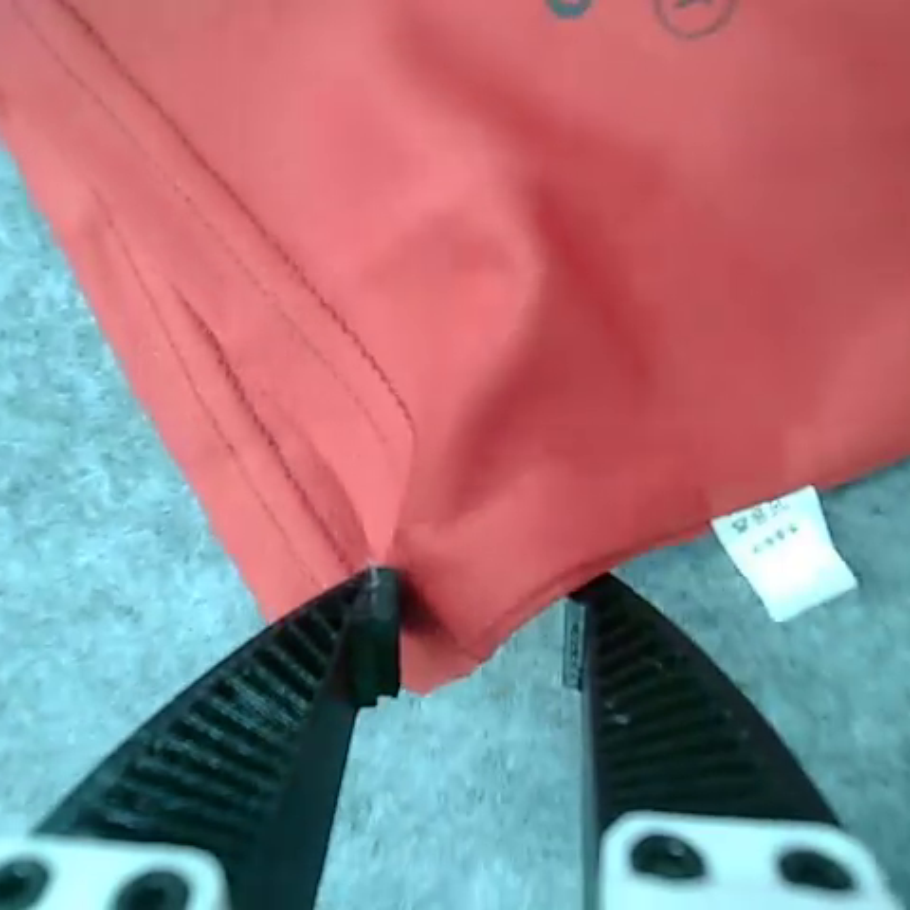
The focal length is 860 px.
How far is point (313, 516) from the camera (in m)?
0.15
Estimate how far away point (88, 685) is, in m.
0.17
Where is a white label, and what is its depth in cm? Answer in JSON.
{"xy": [783, 548], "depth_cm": 14.0}
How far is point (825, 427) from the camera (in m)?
0.13
